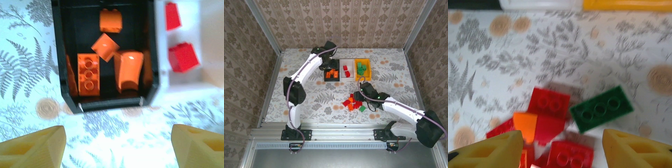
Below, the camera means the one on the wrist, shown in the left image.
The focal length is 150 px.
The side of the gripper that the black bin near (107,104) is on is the left.
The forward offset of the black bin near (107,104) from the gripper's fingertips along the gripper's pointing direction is 0.11 meters.
